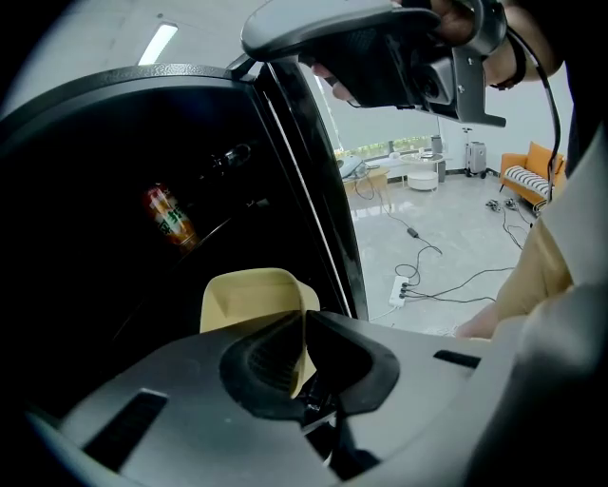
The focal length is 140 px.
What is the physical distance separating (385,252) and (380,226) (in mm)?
460

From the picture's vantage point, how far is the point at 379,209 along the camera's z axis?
1923 millimetres

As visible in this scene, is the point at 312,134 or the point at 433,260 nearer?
the point at 312,134

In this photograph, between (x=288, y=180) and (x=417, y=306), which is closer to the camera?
(x=288, y=180)

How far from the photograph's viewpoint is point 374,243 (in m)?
1.45

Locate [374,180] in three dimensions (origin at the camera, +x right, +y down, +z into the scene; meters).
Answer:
(0.978, -0.851, 1.731)

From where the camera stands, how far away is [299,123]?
17.1 centimetres

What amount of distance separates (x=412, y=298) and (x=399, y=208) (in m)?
1.39

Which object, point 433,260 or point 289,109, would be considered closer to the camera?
point 289,109

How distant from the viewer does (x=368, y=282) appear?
1127mm

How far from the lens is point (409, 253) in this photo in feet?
3.80

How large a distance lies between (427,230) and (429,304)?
2.904ft

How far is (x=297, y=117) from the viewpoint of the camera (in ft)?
0.55

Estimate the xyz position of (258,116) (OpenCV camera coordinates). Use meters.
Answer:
(-0.063, -0.182, 0.162)

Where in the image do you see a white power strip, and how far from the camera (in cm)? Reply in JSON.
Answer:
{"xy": [397, 284], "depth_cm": 96.2}

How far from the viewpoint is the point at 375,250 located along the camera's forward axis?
1.37 metres

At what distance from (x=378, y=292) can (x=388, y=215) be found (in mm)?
1194

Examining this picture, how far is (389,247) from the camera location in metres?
1.32
